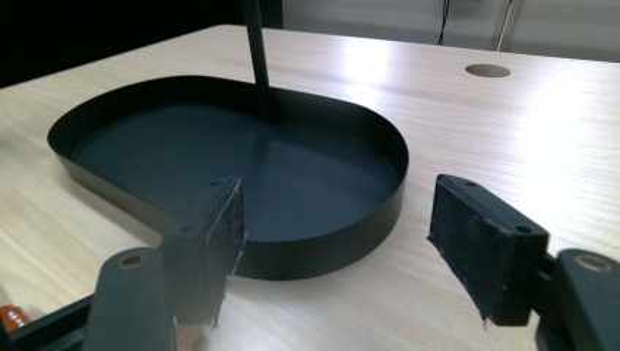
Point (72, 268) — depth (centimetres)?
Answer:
17.6 cm
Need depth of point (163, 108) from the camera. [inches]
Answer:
13.3 in
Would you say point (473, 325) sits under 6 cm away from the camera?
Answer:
no
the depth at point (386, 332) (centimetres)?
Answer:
13.9 cm
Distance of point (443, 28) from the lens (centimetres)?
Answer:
121.4 cm
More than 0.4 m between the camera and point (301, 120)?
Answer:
no
